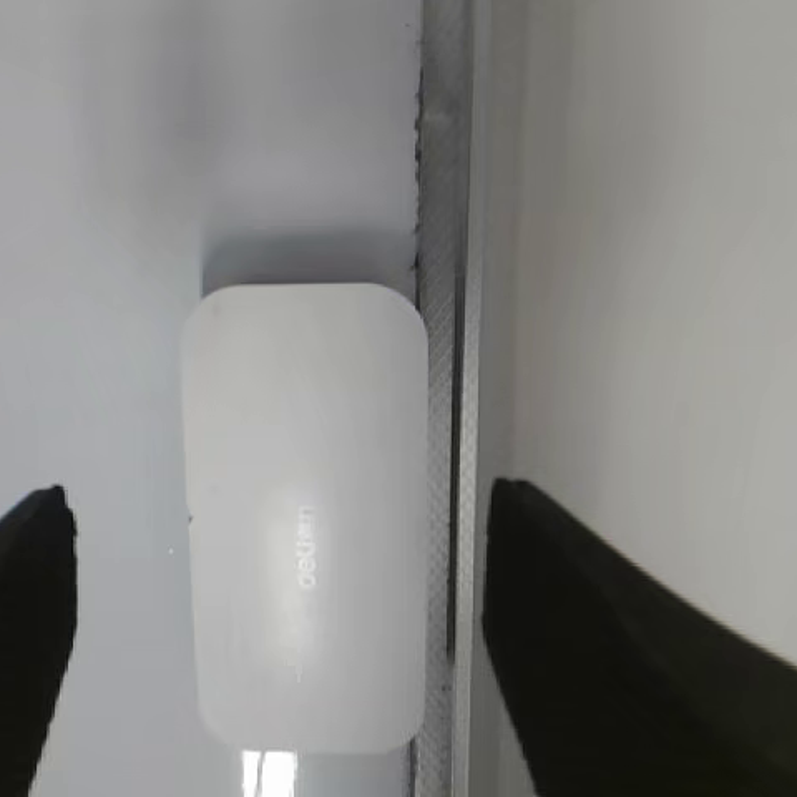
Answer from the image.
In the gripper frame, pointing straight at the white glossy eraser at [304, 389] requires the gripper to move down.
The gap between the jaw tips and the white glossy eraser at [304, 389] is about 4.3 in.
